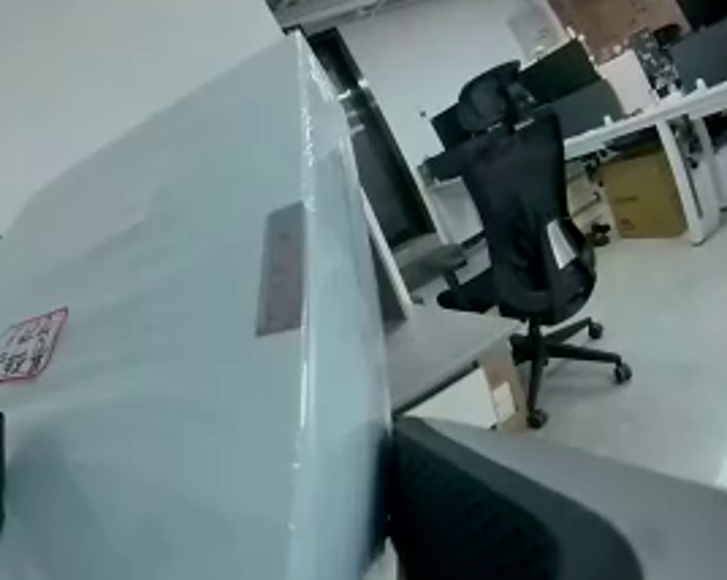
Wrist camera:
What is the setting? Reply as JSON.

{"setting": "office", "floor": "light and smooth"}

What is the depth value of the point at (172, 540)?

about 5.9 centimeters

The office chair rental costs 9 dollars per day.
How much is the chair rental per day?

9 dollars

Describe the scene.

A large pale panel-like object covered in clear plastic, with a red-bordered label, fills the left side of this tilted view. Behind it is an office area with a black swivel chair on wheels and white-legged desks. A brown cardboard box sits on the floor under a desk.

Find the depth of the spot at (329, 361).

about 8.1 centimeters

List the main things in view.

Plastic-wrapped pale object, label, black office chair, desks, cardboard box

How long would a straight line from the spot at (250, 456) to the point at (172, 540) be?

about 2.0 centimeters

